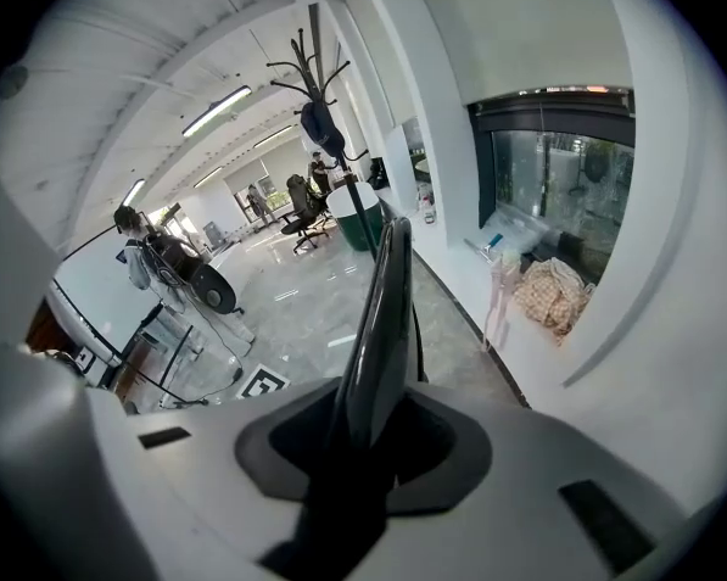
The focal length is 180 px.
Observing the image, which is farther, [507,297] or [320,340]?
[320,340]

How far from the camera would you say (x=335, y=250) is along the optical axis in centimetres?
260.7

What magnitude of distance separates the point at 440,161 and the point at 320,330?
4.645 feet

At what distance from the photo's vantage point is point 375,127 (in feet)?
4.327

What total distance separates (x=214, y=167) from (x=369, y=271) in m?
5.306

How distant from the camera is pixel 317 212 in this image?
3.115 meters

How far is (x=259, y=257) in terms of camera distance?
3.822 meters

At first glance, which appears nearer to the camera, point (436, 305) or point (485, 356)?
point (485, 356)

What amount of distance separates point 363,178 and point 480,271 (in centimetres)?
299.3

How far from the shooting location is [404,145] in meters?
1.387

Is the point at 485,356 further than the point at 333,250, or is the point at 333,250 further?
the point at 333,250

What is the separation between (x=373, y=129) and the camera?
139.7 cm

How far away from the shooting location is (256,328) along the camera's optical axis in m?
1.849

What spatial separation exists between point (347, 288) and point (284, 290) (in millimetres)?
956

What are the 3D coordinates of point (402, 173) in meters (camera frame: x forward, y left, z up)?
(1.546, -0.364, 1.100)

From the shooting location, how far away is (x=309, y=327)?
5.180ft

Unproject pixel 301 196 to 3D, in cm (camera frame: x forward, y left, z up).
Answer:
(280.0, 103.4, 156.2)

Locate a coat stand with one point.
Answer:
(318,115)
